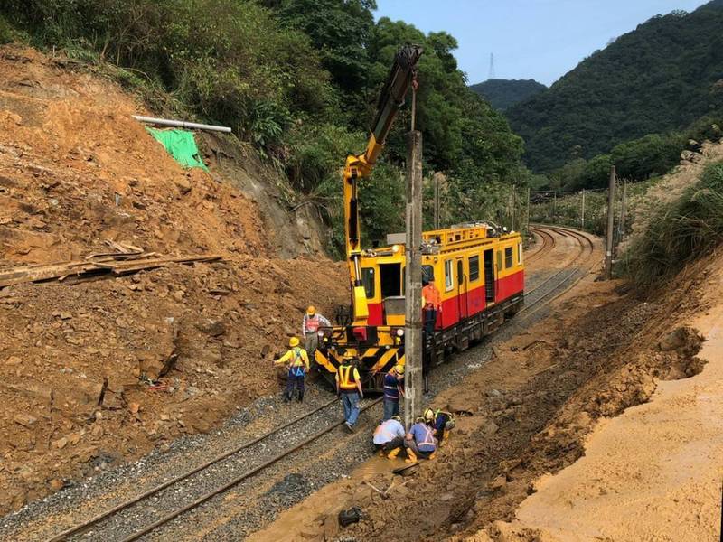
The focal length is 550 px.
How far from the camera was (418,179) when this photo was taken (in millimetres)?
8625

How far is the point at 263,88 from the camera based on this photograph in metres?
21.1

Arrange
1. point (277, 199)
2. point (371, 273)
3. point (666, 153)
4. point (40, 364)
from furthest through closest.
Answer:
point (666, 153)
point (277, 199)
point (371, 273)
point (40, 364)

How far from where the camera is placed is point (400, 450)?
8883 mm

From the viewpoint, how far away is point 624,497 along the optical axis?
4211mm

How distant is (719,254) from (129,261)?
12.3 m

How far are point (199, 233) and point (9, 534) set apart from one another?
919 centimetres

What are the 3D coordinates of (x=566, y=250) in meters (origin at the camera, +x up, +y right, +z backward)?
(1.31, 13.15, -35.25)

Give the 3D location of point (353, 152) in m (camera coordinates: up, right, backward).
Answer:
(5.22, -0.34, -24.11)

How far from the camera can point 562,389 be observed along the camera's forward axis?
31.6ft

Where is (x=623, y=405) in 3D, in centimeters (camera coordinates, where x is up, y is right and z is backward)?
(-149, 291, -611)

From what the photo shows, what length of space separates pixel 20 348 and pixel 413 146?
705cm

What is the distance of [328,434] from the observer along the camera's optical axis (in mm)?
9688

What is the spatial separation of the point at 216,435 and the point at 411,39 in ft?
110

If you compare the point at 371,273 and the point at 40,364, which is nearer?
the point at 40,364

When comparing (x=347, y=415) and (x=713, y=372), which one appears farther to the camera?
(x=347, y=415)

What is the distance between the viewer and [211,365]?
441 inches

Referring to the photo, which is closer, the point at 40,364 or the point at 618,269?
the point at 40,364

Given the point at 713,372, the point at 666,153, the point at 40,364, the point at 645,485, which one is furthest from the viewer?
the point at 666,153

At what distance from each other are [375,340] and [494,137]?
3886 centimetres

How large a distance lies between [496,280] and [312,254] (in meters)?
7.26

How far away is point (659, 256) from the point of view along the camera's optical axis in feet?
47.3

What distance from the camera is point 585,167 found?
73.2m
